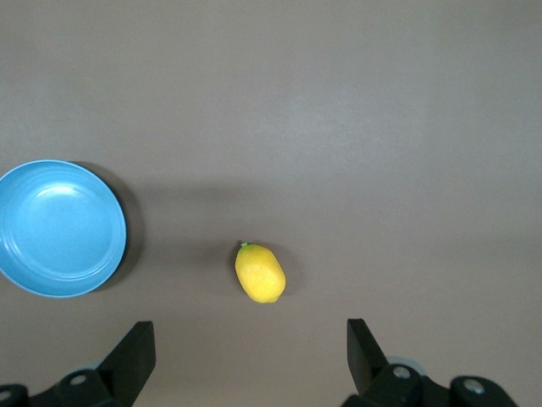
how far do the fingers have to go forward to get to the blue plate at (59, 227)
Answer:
31.5 cm
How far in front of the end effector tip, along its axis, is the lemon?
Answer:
26.7 cm
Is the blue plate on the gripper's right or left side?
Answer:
left
